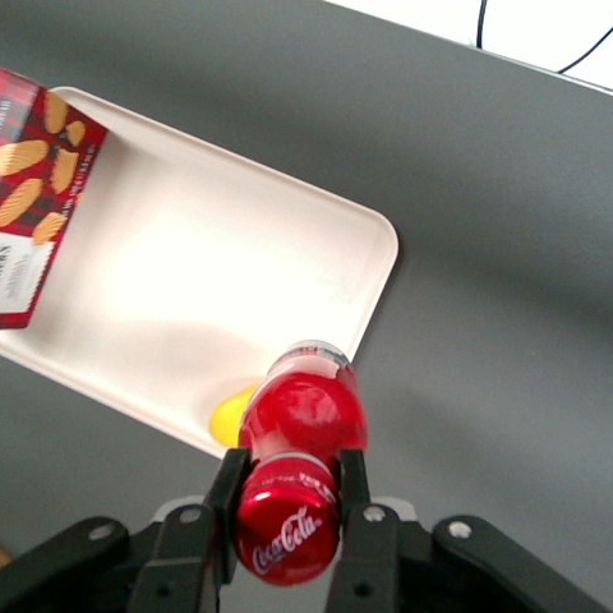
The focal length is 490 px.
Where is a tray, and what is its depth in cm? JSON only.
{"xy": [203, 261], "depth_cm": 47.9}
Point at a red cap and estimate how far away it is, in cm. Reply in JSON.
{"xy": [289, 510], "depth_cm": 11.9}
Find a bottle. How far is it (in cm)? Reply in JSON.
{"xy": [303, 415], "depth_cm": 16.7}
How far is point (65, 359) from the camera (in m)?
0.491
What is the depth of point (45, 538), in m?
0.494
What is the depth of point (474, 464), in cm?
45.9
